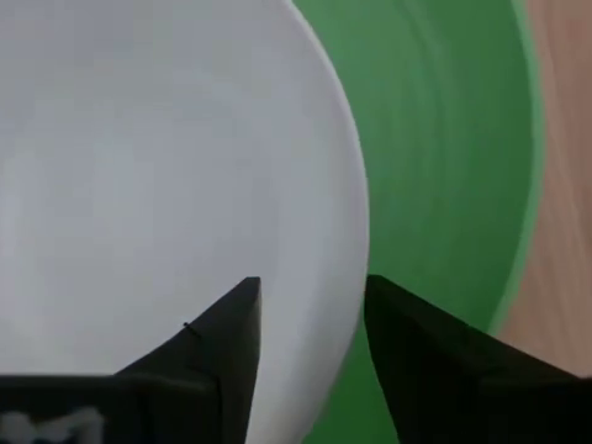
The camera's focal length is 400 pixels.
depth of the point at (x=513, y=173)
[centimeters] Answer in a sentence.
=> The point at (x=513, y=173) has a depth from the camera of 10.4 cm.
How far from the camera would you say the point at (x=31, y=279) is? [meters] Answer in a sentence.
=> The distance from the camera to the point at (x=31, y=279) is 0.153 m.
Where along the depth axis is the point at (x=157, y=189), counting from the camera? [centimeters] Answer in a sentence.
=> The estimated depth of the point at (x=157, y=189) from the camera is 15.5 cm.
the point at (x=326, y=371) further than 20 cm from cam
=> no
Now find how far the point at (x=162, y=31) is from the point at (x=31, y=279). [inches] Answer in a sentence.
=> From the point at (x=31, y=279) to the point at (x=162, y=31) it is 4.4 in.
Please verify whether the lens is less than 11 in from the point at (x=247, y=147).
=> yes
